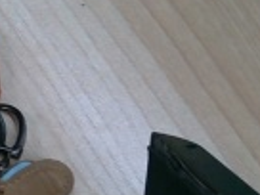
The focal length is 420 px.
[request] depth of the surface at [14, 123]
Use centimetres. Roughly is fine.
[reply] approximately 17 centimetres
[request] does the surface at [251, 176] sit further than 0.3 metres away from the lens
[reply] no
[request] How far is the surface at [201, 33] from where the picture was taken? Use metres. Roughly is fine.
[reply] approximately 0.20 metres
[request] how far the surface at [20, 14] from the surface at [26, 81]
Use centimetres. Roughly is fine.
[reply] approximately 3 centimetres
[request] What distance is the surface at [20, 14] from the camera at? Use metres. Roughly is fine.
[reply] approximately 0.18 metres
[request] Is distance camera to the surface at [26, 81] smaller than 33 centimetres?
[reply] yes
